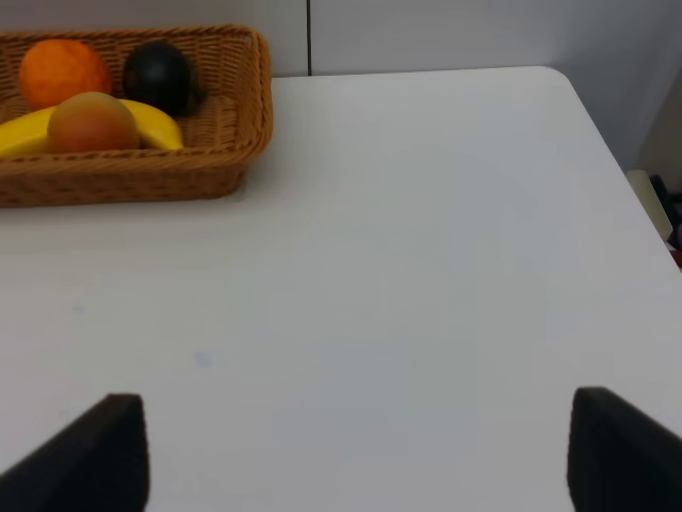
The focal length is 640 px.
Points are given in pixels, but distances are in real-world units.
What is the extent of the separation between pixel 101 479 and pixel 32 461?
0.01 m

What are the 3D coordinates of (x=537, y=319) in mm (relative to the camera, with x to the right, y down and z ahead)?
(137, 41, 444)

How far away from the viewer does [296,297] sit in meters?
0.46

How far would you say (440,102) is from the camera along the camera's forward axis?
2.031 feet

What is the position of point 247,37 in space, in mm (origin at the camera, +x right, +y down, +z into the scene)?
(-83, -203, 592)

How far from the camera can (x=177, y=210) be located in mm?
517

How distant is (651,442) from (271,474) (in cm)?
30.1

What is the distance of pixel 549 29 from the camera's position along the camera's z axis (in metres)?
0.63

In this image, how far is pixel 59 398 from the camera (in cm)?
40.2

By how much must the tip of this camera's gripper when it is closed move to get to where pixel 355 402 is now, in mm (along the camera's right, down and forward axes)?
(6, 58, 279)

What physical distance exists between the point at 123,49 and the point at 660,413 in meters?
0.53

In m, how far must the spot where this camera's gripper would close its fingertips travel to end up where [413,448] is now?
0.27

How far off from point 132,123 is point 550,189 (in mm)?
343

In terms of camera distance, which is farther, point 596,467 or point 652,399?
point 652,399

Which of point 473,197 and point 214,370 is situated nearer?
point 214,370

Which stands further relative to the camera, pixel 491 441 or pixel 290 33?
pixel 290 33

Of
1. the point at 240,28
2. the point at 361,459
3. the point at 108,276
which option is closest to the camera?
the point at 361,459

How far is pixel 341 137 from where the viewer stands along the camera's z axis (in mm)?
583

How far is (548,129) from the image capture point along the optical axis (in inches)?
23.21

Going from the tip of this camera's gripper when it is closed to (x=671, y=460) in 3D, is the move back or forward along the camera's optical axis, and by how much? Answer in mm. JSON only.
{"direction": "back", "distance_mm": 29}

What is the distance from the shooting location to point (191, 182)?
50.2 centimetres

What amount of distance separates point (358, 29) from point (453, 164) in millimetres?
176

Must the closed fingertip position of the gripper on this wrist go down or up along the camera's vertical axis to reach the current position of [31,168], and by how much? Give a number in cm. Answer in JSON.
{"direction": "up", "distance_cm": 9.6}

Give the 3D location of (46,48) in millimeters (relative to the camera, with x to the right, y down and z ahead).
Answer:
(-250, -181, 554)

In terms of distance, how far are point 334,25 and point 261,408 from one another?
1.282ft

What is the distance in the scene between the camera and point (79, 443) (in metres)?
0.10

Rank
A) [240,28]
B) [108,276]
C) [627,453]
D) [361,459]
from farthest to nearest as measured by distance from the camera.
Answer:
[240,28] → [108,276] → [361,459] → [627,453]
